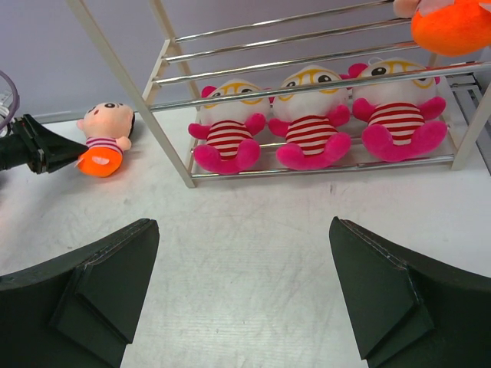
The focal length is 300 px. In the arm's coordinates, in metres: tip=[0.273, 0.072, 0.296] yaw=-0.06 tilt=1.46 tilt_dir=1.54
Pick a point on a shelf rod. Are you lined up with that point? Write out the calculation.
Shelf rod: at (202, 36)
Where the gripper would land if it went straight down: (298, 323)
Offset right in the picture ≈ -0.102 m
Offset up in the picture ≈ 0.418 m
Picture right, in the arm's axes = (cos(yaw), sin(yaw)) = (cos(-0.06), sin(-0.06)) = (0.998, -0.060)
Picture up, in the arm's axes = (-sin(yaw), cos(yaw)) = (0.060, 0.998)
Move = offset right · picture right + offset up · picture up = -0.102 · (0.998, -0.060) + 0.418 · (0.060, 0.998) = (-0.077, 0.423) m
Goal = tip + move = (0.273, 0.072) + (-0.077, 0.423) = (0.196, 0.495) m
Length of the move = √((-0.077)² + 0.423²) = 0.430 m
Lined up (within 0.02 m)? 0.430 ≥ 0.02, so no
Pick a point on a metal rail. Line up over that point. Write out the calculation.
Metal rail: at (472, 67)
Where the gripper would land if it went straight down: (298, 323)
Offset right in the picture ≈ 0.227 m
Offset up in the picture ≈ 0.217 m
Picture right, in the arm's axes = (cos(yaw), sin(yaw)) = (cos(-0.06), sin(-0.06)) = (0.998, -0.060)
Picture up, in the arm's axes = (-sin(yaw), cos(yaw)) = (0.060, 0.998)
Move = offset right · picture right + offset up · picture up = 0.227 · (0.998, -0.060) + 0.217 · (0.060, 0.998) = (0.240, 0.203) m
Goal = tip + move = (0.273, 0.072) + (0.240, 0.203) = (0.513, 0.275) m
Length of the move = √(0.240² + 0.203²) = 0.314 m
Lined up already (within 0.02 m)? 0.314 ≥ 0.02, so no
